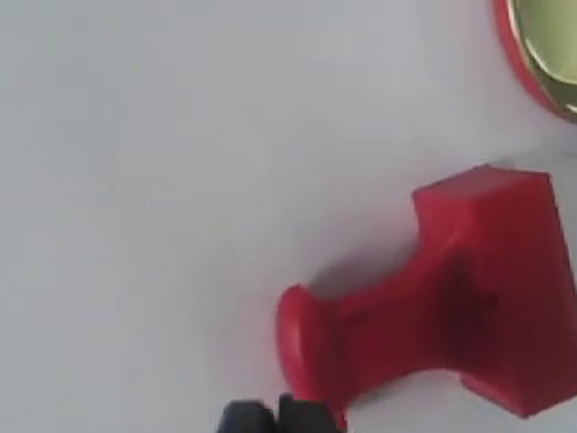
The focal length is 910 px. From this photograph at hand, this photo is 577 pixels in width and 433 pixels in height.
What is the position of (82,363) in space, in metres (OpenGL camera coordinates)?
(-0.035, -0.025, -0.152)

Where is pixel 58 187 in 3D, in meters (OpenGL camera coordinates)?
(-0.038, 0.005, -0.149)

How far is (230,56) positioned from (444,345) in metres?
0.07

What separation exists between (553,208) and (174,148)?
7.0 cm

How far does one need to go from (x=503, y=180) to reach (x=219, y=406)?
2.61 inches

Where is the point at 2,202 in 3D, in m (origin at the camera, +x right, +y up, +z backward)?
(-0.046, 0.002, -0.145)

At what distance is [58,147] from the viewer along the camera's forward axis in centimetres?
14.9

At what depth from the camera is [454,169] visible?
18.2 centimetres

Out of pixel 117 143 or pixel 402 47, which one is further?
pixel 402 47

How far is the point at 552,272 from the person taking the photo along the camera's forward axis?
16.9 cm

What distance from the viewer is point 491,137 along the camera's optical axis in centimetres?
18.5

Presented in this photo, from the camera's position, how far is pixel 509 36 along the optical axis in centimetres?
18.0

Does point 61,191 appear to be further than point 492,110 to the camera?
No

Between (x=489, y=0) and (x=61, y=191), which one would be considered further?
(x=489, y=0)

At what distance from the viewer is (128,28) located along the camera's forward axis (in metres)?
0.15

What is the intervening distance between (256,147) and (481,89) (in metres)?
0.05

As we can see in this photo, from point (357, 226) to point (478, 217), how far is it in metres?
0.02

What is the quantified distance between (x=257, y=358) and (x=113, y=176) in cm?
4.2

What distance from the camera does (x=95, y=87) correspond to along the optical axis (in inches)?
5.95

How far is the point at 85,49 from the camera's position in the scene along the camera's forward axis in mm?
150

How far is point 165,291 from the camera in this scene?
0.16 metres
